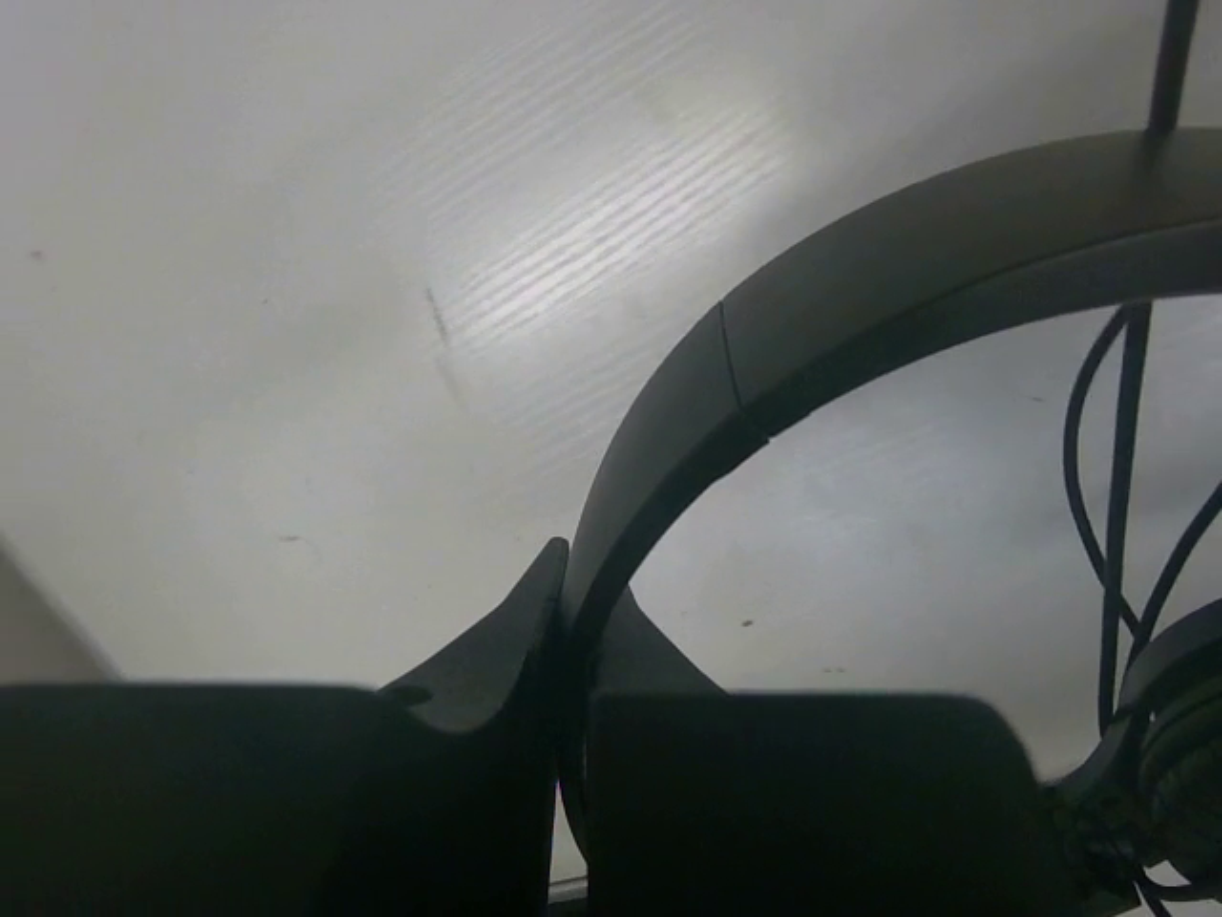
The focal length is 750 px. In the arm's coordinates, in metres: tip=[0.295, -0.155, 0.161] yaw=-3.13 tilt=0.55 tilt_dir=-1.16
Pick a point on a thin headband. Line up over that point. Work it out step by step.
Thin headband: at (860, 287)
Where the gripper would land: (690, 367)
Error right in the image ≈ 0.043 m
Error up in the image ≈ 0.061 m
Image right, in the arm's axes = (cos(yaw), sin(yaw)) = (cos(-3.13), sin(-3.13)) = (-1.000, -0.012)
Image up, in the arm's axes = (-sin(yaw), cos(yaw)) = (0.012, -1.000)
Move = error right × image right + error up × image up = 0.043 × (-1.000, -0.012) + 0.061 × (0.012, -1.000) = (-0.042, -0.062) m
New position = tip + move = (0.295, -0.155) + (-0.042, -0.062) = (0.253, -0.217) m
Length of the move = √((-0.042)² + (-0.062)²) = 0.075 m
Lined up already (within 0.02 m)? 0.075 ≥ 0.02, so no
